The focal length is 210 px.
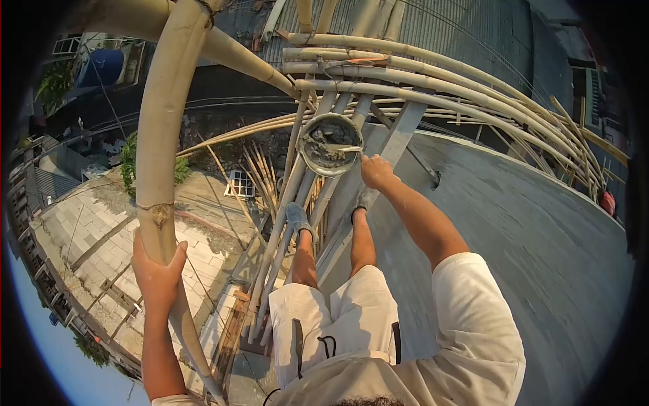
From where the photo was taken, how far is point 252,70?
40.7 centimetres

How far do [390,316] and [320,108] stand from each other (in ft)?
3.028

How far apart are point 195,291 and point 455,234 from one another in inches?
121.59

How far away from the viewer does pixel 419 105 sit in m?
0.906

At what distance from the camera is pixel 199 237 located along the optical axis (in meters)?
3.313

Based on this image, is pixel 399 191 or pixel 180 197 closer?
pixel 399 191

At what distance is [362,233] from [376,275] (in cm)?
26.0

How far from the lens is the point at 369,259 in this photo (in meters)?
0.830

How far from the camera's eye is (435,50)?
3217 millimetres

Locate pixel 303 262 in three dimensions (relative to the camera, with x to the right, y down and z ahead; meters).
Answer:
(-0.093, 0.251, 0.917)

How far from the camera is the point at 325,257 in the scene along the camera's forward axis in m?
1.329

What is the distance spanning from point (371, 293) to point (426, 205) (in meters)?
0.402

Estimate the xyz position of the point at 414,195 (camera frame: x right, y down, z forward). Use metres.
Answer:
(0.187, -0.025, 0.404)

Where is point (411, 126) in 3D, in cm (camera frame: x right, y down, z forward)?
(45.5, -42.4, 96.8)

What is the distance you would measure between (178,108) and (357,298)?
0.682 meters

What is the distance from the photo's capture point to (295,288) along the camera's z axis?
0.719 meters

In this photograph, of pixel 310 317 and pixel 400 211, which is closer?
pixel 400 211

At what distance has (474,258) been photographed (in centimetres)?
24.8

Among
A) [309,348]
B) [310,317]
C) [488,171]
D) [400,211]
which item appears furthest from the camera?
[488,171]

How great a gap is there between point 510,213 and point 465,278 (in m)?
0.633

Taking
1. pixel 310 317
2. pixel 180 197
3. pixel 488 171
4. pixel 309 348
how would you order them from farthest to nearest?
1. pixel 180 197
2. pixel 488 171
3. pixel 310 317
4. pixel 309 348

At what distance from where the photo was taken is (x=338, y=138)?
84.8cm

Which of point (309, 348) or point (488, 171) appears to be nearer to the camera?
point (309, 348)
